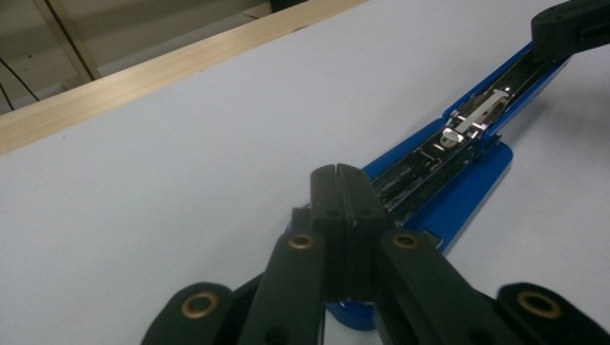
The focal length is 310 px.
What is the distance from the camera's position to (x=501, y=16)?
1.065ft

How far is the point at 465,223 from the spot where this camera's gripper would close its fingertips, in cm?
7.2

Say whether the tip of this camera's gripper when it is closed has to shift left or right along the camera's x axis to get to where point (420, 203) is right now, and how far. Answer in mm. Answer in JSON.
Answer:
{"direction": "right", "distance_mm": 39}

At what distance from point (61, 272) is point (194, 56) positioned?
9.85 inches

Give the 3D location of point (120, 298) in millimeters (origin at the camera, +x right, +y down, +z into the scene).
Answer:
(-78, 53, 131)

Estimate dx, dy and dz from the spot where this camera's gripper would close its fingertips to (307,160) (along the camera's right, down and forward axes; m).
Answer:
(-0.008, -0.015, 0.071)

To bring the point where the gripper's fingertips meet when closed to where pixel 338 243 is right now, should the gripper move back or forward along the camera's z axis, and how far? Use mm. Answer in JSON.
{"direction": "back", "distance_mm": 37}

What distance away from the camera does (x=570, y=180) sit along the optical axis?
0.17 m

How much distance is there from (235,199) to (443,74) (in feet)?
0.63

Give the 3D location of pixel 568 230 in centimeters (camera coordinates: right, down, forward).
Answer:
(12.5, 2.8, 14.7)

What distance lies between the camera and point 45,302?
0.427 feet

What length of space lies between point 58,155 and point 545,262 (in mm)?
270

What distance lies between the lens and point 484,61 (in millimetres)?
262

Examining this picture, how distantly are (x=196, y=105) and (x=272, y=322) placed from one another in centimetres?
20.5

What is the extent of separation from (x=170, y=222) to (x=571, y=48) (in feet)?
0.77

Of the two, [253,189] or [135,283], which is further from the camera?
[253,189]

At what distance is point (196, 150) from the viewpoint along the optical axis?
19.3cm

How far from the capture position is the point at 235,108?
222mm

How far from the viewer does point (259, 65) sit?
0.26 m

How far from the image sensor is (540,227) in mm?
149

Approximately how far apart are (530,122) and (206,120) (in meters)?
0.22

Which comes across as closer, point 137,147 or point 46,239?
point 46,239

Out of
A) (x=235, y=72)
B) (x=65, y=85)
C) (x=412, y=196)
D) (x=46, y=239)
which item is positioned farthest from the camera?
(x=65, y=85)

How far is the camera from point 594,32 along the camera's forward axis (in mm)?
163

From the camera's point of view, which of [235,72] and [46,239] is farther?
[235,72]

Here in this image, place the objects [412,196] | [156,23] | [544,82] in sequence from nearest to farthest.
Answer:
[412,196], [544,82], [156,23]

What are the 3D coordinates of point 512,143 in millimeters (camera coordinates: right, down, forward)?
(128, -18, 191)
